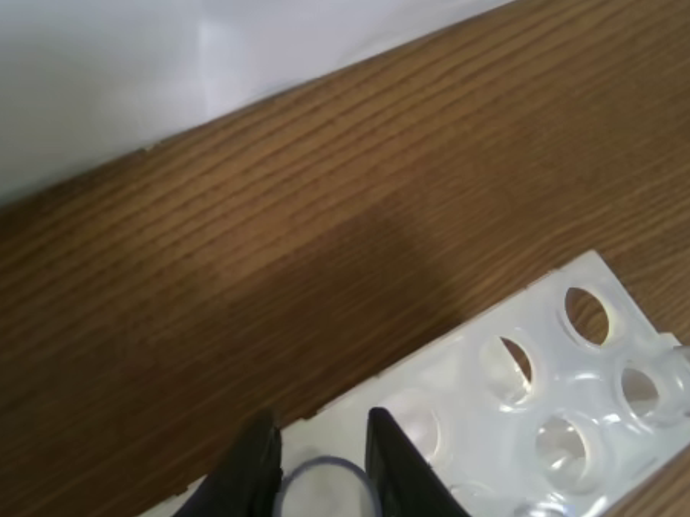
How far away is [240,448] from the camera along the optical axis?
0.080 m

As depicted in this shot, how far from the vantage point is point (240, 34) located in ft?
0.695

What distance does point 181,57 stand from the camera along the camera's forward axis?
20.2 centimetres

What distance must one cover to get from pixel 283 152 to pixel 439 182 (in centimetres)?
8.2

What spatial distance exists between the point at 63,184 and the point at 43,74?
0.059 meters

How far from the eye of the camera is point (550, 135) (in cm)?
28.7

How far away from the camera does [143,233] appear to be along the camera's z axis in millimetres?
218

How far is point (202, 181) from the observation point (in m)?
0.232

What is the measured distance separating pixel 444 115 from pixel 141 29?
0.534ft

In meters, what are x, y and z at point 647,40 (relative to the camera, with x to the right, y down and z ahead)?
(0.198, -0.143, 0.330)

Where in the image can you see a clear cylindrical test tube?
(326, 467)

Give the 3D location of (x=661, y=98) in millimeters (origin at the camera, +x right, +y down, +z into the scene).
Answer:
(196, -99, 313)

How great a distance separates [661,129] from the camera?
30.3 cm

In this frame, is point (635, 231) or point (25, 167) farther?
point (635, 231)

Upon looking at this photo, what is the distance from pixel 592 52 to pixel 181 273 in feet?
0.933

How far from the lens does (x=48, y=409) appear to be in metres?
0.188

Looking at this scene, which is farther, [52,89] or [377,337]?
[377,337]

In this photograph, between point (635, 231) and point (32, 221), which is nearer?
point (32, 221)
